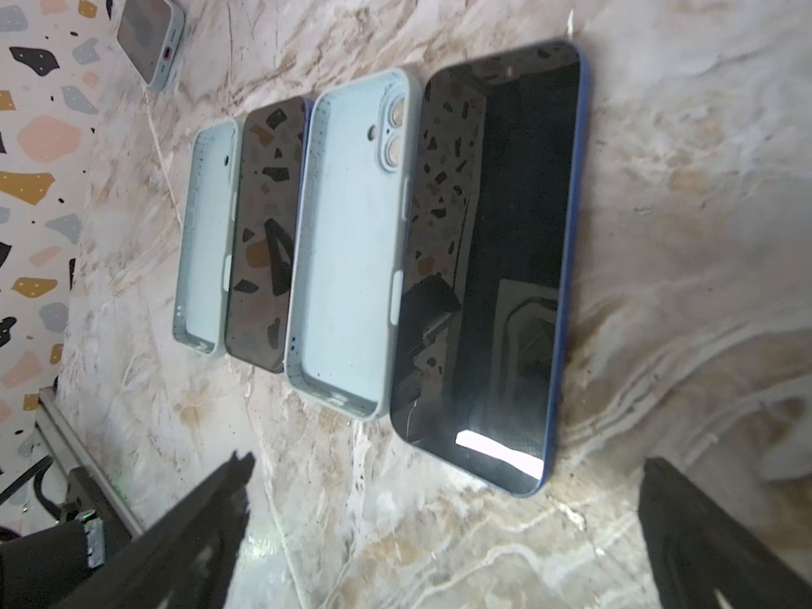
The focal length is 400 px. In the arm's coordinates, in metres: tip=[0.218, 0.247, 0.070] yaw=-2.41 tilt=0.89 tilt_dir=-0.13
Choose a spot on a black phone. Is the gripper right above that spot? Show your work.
Black phone: at (274, 128)
Where the gripper would land: (535, 433)
Error right in the image: about -0.156 m
Error up in the image: about 0.142 m
Image right, in the arm's axes = (cos(yaw), sin(yaw)) = (cos(-2.41), sin(-2.41)) = (-0.744, -0.668)
Image up, in the arm's axes = (-sin(yaw), cos(yaw)) = (0.668, -0.744)
Move = error right * image right + error up * image up = -0.156 * (-0.744, -0.668) + 0.142 * (0.668, -0.744) = (0.211, -0.001) m
Target = tip + move = (0.218, 0.247) + (0.211, -0.001) = (0.429, 0.246) m
Length of the move = sqrt(0.211^2 + (-0.001)^2) = 0.211 m
Lined up (within 0.02 m)? 0.211 >= 0.02, so no
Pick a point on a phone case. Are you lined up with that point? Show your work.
Phone case: at (354, 193)
Where the gripper would land: (535, 433)
Error right in the image: about -0.095 m
Error up in the image: about 0.095 m
Image right, in the arm's axes = (cos(yaw), sin(yaw)) = (cos(-2.41), sin(-2.41)) = (-0.744, -0.668)
Image up, in the arm's axes = (-sin(yaw), cos(yaw)) = (0.668, -0.744)
Move = error right * image right + error up * image up = -0.095 * (-0.744, -0.668) + 0.095 * (0.668, -0.744) = (0.134, -0.007) m
Target = tip + move = (0.218, 0.247) + (0.134, -0.007) = (0.352, 0.240) m
Length of the move = sqrt(0.134^2 + (-0.007)^2) = 0.134 m
Lined up (within 0.02 m)? 0.134 >= 0.02, so no
